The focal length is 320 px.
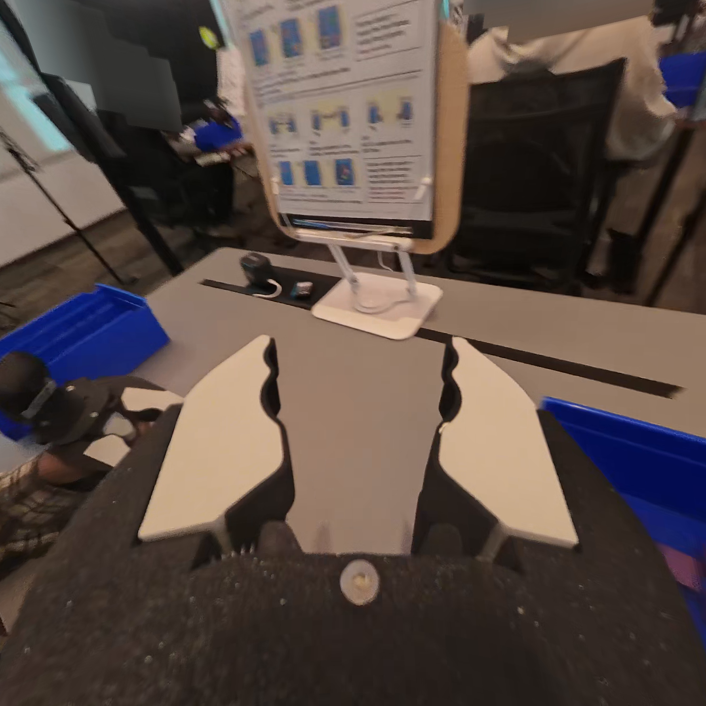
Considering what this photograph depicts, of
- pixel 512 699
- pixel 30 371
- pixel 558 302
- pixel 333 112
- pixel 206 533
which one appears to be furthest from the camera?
pixel 558 302

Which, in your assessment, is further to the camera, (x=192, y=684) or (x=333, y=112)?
(x=333, y=112)

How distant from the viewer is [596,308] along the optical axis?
50.4 cm

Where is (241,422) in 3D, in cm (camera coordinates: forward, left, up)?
(8.3, 2.9, -1.8)

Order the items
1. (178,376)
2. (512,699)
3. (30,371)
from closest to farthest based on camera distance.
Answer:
1. (512,699)
2. (30,371)
3. (178,376)

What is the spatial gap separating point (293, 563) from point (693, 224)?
1359mm

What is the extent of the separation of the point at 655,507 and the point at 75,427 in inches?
22.91

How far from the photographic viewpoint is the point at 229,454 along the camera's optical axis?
0.074 metres

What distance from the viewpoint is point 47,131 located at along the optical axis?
3.958m

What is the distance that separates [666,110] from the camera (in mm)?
836

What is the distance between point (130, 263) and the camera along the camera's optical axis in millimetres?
3247

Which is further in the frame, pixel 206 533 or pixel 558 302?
pixel 558 302

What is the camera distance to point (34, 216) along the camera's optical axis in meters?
3.934

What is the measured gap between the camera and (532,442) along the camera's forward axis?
7.7 centimetres

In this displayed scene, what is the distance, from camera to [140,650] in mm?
42

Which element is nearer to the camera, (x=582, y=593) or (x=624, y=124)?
(x=582, y=593)

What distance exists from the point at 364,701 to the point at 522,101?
115.3 centimetres

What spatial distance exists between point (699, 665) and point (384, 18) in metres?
0.489

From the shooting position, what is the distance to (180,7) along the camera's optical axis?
3.584m

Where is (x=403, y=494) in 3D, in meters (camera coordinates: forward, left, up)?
(0.360, -0.059, -0.164)

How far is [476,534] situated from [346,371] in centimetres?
45.8

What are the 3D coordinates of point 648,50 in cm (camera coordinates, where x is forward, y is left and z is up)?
(75.1, -69.8, 70.8)

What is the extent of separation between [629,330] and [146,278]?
3.339 metres
